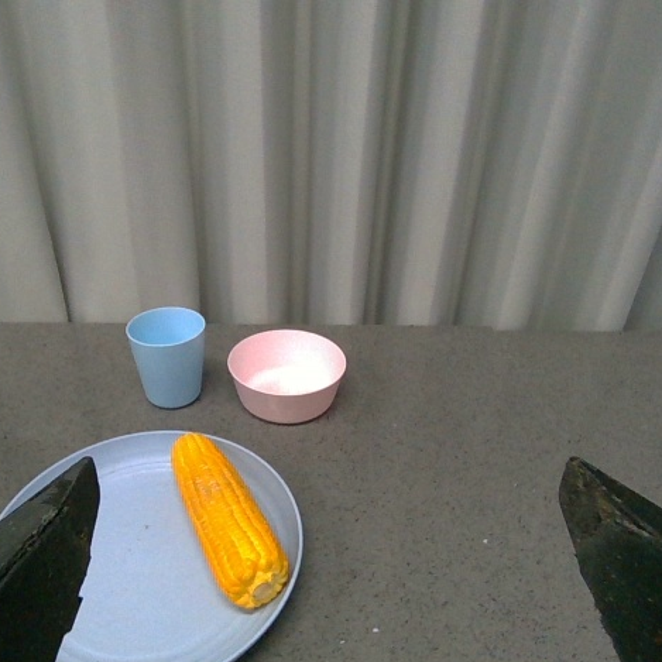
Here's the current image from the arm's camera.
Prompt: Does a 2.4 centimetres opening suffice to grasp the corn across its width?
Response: nope

